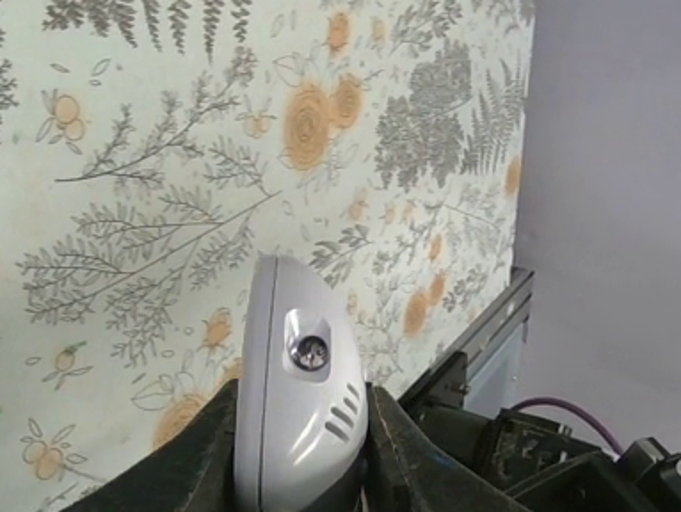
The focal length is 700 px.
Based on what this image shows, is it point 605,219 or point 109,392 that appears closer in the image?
point 109,392

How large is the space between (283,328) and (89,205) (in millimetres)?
174

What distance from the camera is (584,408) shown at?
81.9cm

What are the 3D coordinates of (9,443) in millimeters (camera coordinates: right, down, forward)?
(-122, 69, 246)

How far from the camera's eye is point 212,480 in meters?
0.089

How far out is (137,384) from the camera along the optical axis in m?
0.298

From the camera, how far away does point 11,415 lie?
245mm

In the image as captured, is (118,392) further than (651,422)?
No

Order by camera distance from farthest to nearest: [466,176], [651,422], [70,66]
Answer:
[651,422] → [466,176] → [70,66]

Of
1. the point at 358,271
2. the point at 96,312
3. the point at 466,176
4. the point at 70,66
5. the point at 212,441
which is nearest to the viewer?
the point at 212,441

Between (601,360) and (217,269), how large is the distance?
0.588 m

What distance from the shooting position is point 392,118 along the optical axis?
17.98 inches

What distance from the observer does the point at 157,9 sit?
0.900ft

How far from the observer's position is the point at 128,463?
30.2 cm

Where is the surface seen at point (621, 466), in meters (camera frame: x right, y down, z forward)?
(0.092, 0.069, 0.227)

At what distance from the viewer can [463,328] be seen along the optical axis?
655 mm

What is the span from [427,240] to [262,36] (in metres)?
0.253

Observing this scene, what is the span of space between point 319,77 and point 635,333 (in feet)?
1.756

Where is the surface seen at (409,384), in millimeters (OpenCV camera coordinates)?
(57, 106, 567)

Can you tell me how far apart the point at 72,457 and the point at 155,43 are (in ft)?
0.552

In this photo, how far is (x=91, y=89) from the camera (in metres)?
0.254

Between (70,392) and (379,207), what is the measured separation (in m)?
0.252

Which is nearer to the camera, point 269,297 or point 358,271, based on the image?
point 269,297
